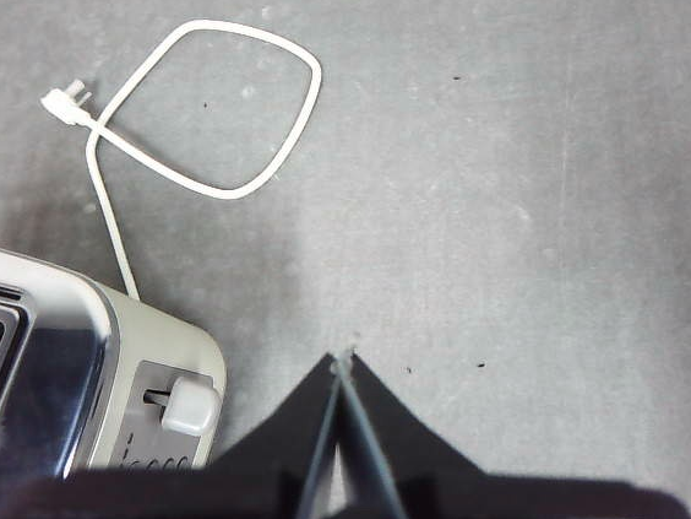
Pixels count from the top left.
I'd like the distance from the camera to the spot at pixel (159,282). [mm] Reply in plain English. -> Maybe 461 millimeters.
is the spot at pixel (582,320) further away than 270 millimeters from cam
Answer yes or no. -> yes
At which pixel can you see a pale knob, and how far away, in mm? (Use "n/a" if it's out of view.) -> (189,406), 279 millimeters
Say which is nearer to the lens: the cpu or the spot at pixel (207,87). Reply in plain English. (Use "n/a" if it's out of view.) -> n/a
